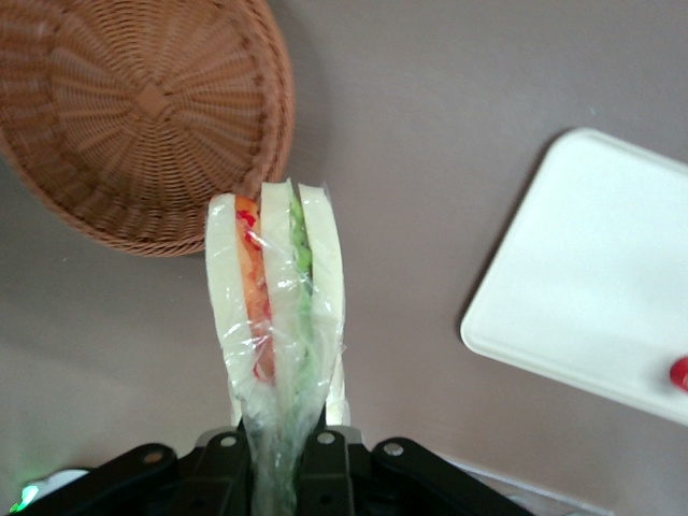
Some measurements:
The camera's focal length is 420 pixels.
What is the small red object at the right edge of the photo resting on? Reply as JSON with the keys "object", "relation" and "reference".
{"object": "small red object", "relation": "on", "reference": "white tray"}

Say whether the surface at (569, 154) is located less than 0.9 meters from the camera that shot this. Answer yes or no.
Yes.

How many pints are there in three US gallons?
There are 24 pints in three US gallons.

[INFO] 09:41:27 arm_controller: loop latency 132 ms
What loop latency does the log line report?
132 ms

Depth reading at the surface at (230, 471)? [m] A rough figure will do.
Approximately 0.10 meters.

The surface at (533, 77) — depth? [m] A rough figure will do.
Approximately 0.40 meters.

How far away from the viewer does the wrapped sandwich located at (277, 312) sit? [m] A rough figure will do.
Approximately 0.13 meters.

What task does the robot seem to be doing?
It seems to be picking up or moving a food item, perhaps to place it in a container nearby.

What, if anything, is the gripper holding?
It is holding a sandwich in clear plastic wrap.

